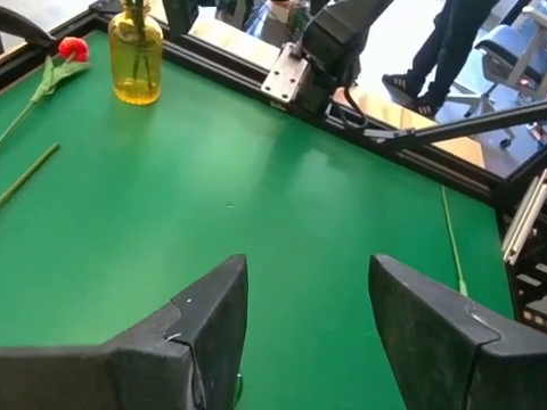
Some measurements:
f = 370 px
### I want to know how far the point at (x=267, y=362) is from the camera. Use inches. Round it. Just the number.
14

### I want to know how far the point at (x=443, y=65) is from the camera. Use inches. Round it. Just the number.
85

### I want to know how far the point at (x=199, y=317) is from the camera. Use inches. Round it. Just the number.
3

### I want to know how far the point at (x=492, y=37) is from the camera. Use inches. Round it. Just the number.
87

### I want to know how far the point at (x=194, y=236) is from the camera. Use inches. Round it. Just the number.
16

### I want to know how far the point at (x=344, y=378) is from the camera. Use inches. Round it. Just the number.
14

